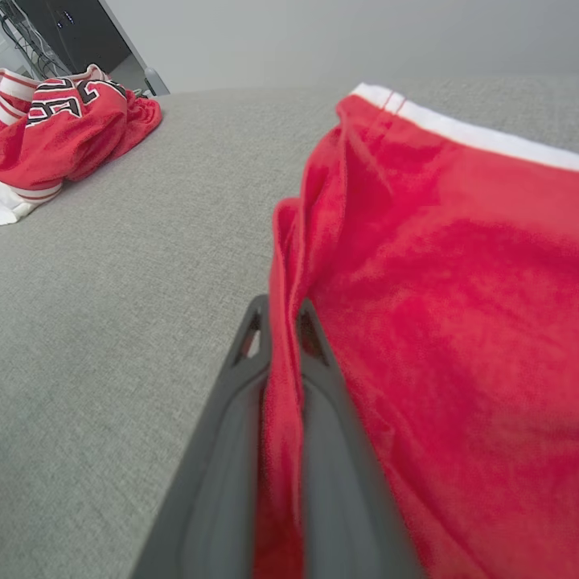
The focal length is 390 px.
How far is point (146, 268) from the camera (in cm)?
24.6
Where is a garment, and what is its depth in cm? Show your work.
Pixel: (63, 123)
Edges: (22, 76), (85, 176)
Size in pixels = sqrt((85 - 22)^2 + (176 - 76)^2) = 118 px
Actual size ≈ 11.4 cm
Distance = focal length * actual size / size in pixels = 390 * 11.4 / 118 = 37.7 cm
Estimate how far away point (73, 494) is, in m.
0.173
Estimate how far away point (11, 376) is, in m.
0.238
